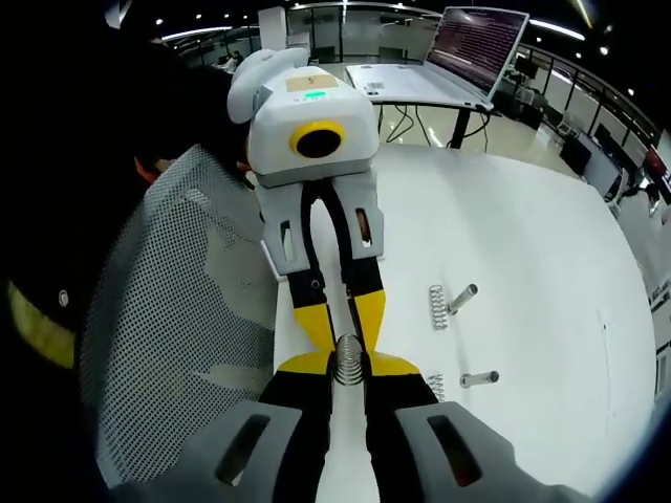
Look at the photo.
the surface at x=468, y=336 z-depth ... 8.5 in
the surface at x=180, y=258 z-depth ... 6.7 in
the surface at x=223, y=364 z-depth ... 7.3 in
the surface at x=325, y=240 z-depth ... 11.7 in
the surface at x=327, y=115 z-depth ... 3.3 in
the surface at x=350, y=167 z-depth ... 5.3 in
